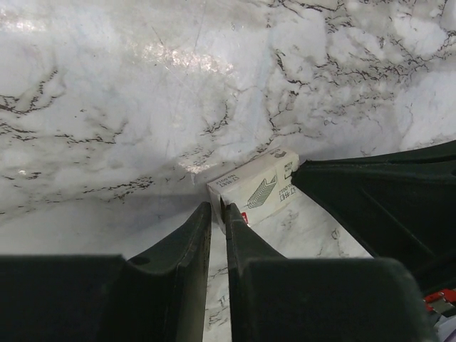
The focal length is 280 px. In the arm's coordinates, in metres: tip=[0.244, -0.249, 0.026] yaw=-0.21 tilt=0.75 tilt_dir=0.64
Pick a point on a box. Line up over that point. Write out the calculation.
Box: at (260, 188)
Where the gripper would land: (216, 208)
Offset right in the picture ≈ 0.027 m
Offset up in the picture ≈ 0.007 m
Picture right, in the arm's axes = (cos(yaw), sin(yaw)) = (cos(-0.21), sin(-0.21)) = (0.978, -0.208)
Picture up, in the arm's axes = (-sin(yaw), cos(yaw)) = (0.208, 0.978)
Move = offset right × picture right + offset up × picture up = 0.027 × (0.978, -0.208) + 0.007 × (0.208, 0.978) = (0.028, 0.001) m
Goal = tip + move = (0.244, -0.249) + (0.028, 0.001) = (0.272, -0.248) m
Length of the move = √(0.028² + 0.001²) = 0.028 m
Lined up before moving (within 0.02 m)? 0.028 ≥ 0.02, so no
